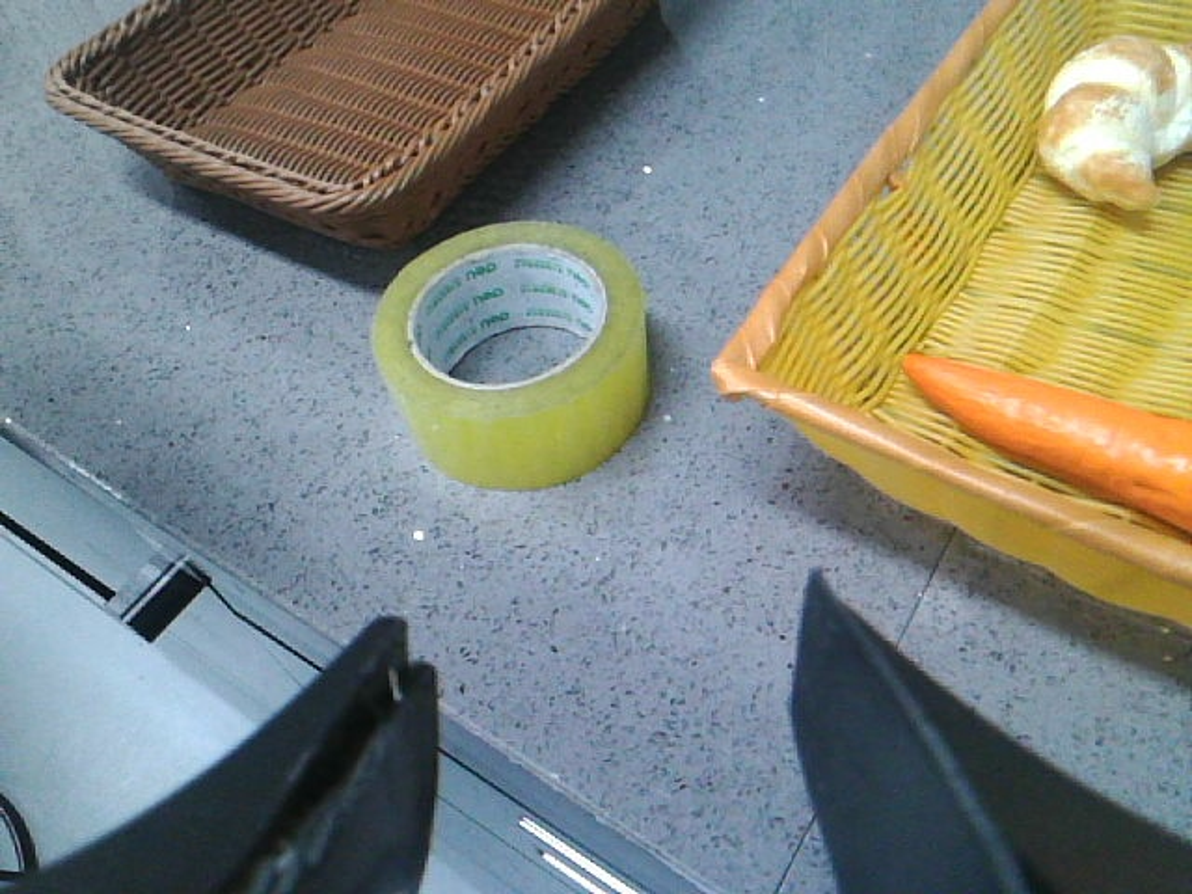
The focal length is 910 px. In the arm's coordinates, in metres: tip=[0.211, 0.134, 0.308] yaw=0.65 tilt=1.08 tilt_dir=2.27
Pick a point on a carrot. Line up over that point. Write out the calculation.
Carrot: pixel (1062, 427)
Spot straight below the gripper: below the picture
Gap right in the picture ≈ 0.141 m
Gap up in the picture ≈ 0.149 m
Picture right, in the arm's axes = (cos(yaw), sin(yaw)) = (cos(0.65), sin(0.65)) = (0.796, 0.605)
Picture up, in the arm's axes = (-sin(yaw), cos(yaw)) = (-0.605, 0.796)
Move = gap right * picture right + gap up * picture up = 0.141 * (0.796, 0.605) + 0.149 * (-0.605, 0.796) = (0.022, 0.204) m
New position = tip + move = (0.211, 0.134) + (0.022, 0.204) = (0.233, 0.338) m
Distance to move = sqrt(0.022^2 + 0.204^2) = 0.205 m
Lined up before the move (within 0.02 m)? 0.205 >= 0.02, so no
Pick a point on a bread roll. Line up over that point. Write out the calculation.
Bread roll: pixel (1114, 116)
Spot straight below the gripper: below the picture
Gap right in the picture ≈ 0.212 m
Gap up in the picture ≈ 0.306 m
Picture right, in the arm's axes = (cos(yaw), sin(yaw)) = (cos(0.65), sin(0.65)) = (0.796, 0.605)
Picture up, in the arm's axes = (-sin(yaw), cos(yaw)) = (-0.605, 0.796)
Move = gap right * picture right + gap up * picture up = 0.212 * (0.796, 0.605) + 0.306 * (-0.605, 0.796) = (-0.016, 0.372) m
New position = tip + move = (0.211, 0.134) + (-0.016, 0.372) = (0.195, 0.506) m
Distance to move = sqrt((-0.016)^2 + 0.372^2) = 0.372 m
Lined up before the move (within 0.02 m)? 0.372 >= 0.02, so no
